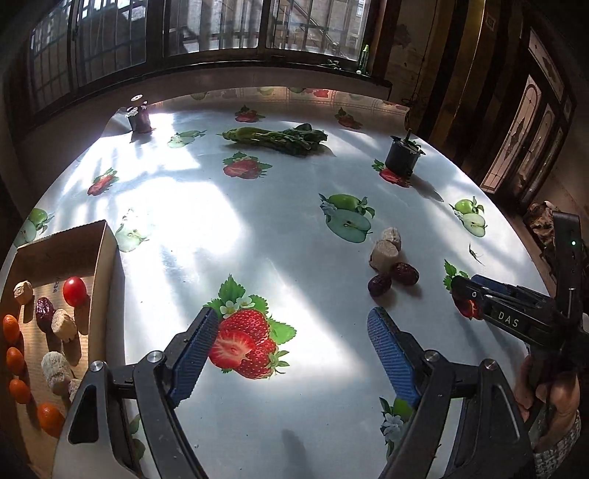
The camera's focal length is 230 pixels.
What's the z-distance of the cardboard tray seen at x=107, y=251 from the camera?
Roughly 17.6 centimeters.
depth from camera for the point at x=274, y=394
I'd say 14.4 centimeters.
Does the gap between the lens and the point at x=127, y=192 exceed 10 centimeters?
yes
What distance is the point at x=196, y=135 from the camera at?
The camera is 40.5 centimeters from the point at x=196, y=135.
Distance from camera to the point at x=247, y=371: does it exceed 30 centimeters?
no
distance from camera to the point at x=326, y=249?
I'd say 24.1 centimeters.
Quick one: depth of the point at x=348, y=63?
Maybe 97.4 centimeters.
